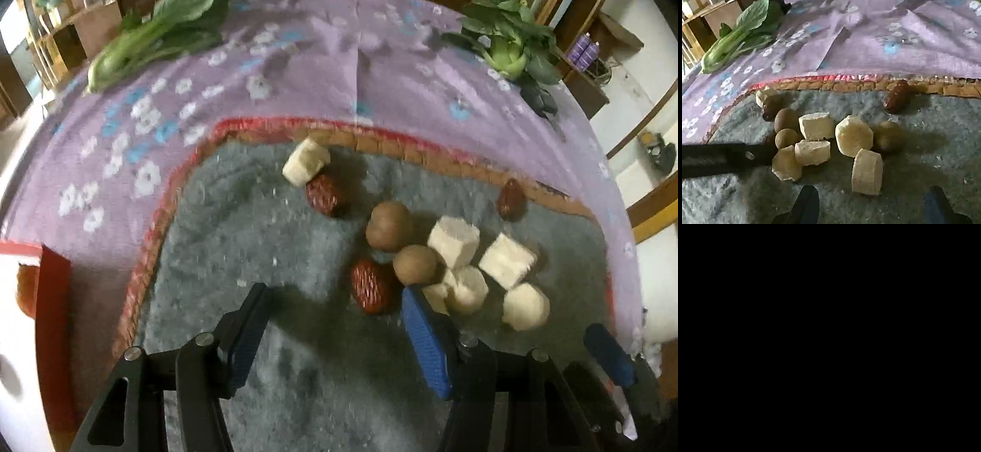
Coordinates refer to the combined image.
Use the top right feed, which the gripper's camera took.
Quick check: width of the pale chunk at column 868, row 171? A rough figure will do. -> 2 cm
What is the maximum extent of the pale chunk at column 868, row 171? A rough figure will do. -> 3 cm
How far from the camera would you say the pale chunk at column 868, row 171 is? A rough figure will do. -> 16 cm
